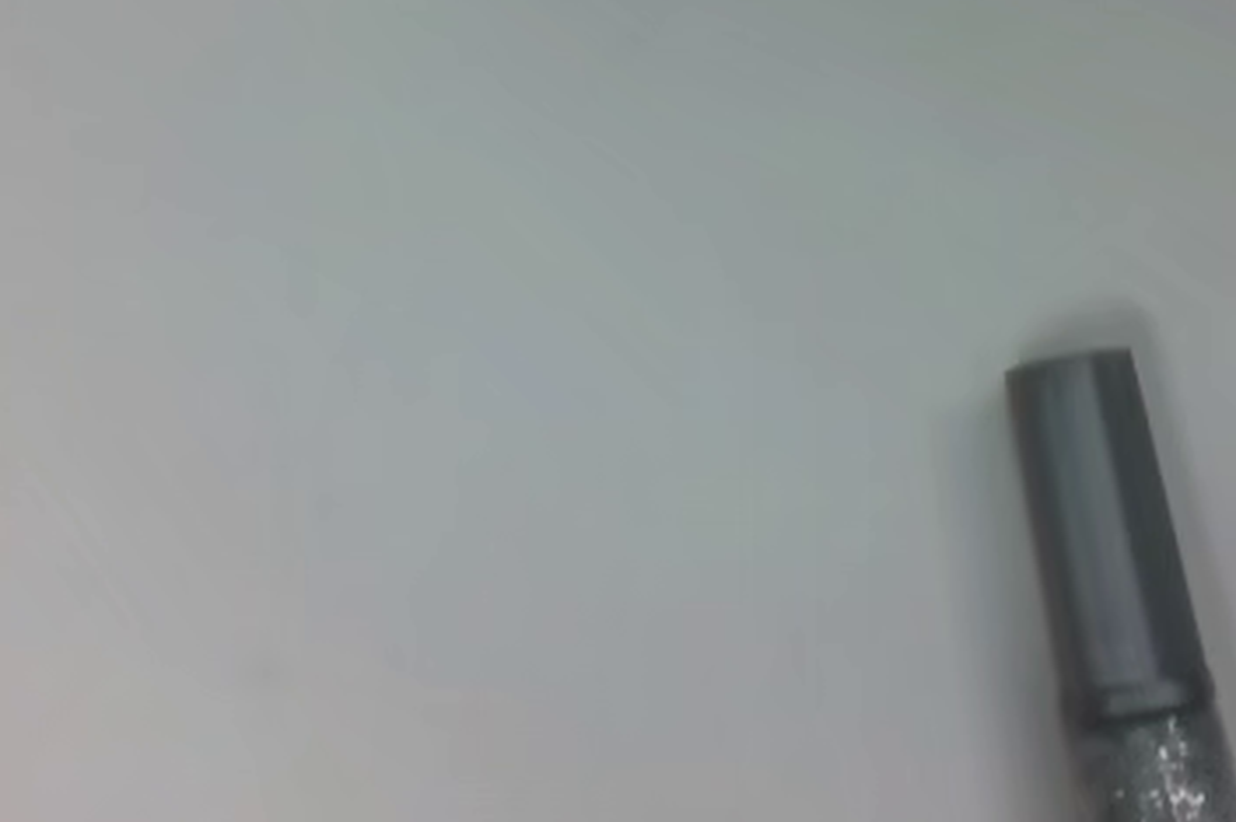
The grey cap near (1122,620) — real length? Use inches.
~1.3 in.
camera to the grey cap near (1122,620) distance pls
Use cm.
~19.4 cm.
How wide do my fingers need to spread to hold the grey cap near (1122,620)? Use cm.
~1.3 cm.
